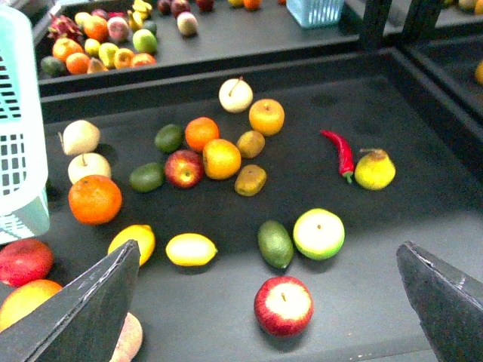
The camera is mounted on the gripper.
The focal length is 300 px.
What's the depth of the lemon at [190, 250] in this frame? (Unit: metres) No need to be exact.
~0.49 metres.
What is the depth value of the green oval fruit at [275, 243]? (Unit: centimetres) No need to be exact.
~49 centimetres.
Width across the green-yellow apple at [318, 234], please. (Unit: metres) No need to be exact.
~0.08 metres.
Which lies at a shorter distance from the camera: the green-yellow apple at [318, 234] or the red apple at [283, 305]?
The red apple.
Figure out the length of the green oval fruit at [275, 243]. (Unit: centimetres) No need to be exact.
~9 centimetres.
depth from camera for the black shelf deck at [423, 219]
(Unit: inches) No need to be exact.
~22 inches.
